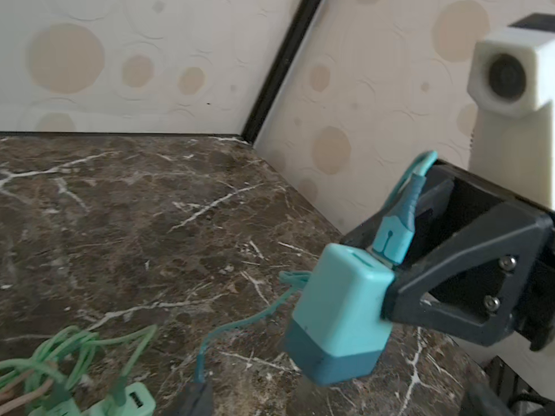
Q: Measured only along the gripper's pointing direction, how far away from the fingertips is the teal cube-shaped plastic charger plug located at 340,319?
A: About 4.3 cm.
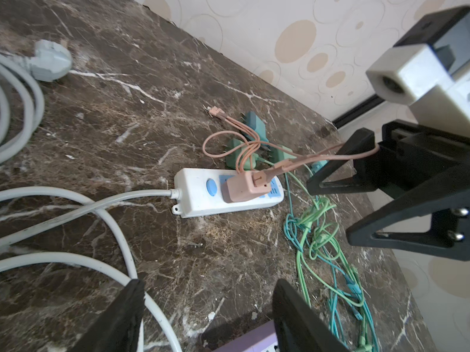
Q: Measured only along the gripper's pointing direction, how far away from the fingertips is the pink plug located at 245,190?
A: About 13.2 cm.
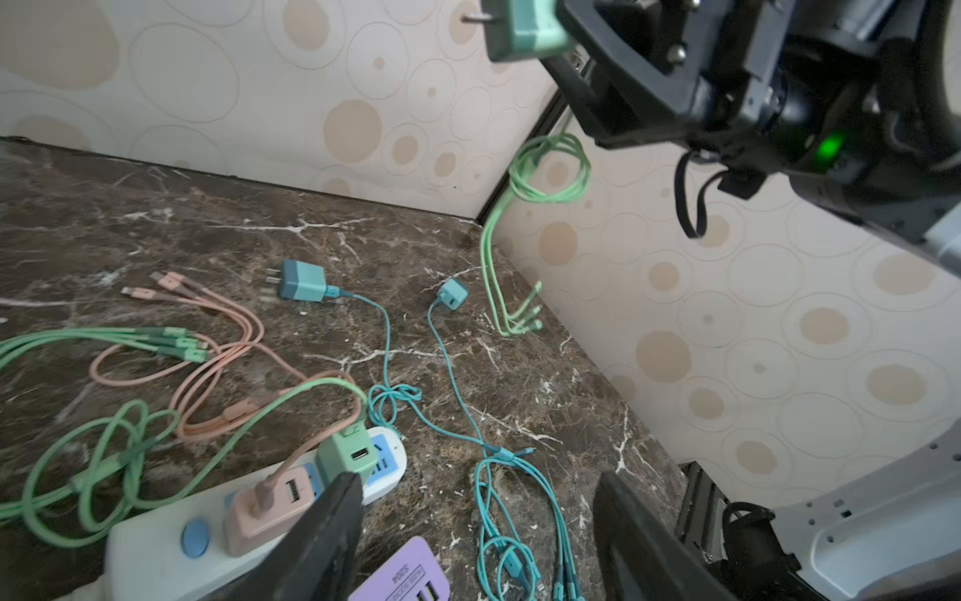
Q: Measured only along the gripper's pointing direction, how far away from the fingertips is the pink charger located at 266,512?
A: About 6.4 cm.
